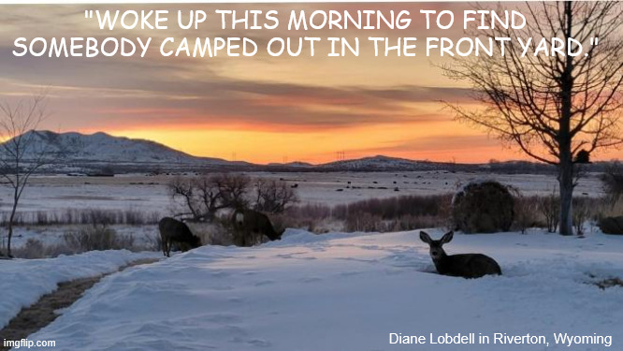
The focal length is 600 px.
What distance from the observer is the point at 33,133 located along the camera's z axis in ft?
71.4

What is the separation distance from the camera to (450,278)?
8.91 m

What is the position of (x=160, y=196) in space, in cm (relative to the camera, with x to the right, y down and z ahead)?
(-1653, 225, 6569)

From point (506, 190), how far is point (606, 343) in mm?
11239

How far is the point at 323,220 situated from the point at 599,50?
21.8 m

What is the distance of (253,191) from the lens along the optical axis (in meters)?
45.8

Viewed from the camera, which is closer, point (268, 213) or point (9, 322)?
point (9, 322)

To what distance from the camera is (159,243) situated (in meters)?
25.2

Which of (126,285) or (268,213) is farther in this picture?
(268,213)

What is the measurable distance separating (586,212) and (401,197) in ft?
80.8

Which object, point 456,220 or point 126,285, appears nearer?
point 126,285

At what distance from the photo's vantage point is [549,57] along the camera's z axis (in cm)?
1606

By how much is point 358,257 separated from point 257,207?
22305 mm

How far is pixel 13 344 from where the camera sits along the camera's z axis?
7352mm

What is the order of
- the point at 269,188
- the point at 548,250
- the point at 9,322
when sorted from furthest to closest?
the point at 269,188, the point at 548,250, the point at 9,322

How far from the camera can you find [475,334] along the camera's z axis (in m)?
6.66

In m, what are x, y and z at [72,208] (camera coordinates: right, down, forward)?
(-19.35, 2.65, 48.59)

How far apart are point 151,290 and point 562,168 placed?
11907 millimetres

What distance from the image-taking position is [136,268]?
12.0 meters

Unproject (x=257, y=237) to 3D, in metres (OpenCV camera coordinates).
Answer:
(-1.93, 2.22, 21.56)

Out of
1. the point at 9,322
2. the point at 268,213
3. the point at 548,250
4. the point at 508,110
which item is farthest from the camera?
the point at 268,213

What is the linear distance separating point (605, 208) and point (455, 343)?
61.9 ft

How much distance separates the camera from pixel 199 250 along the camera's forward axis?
1405 centimetres
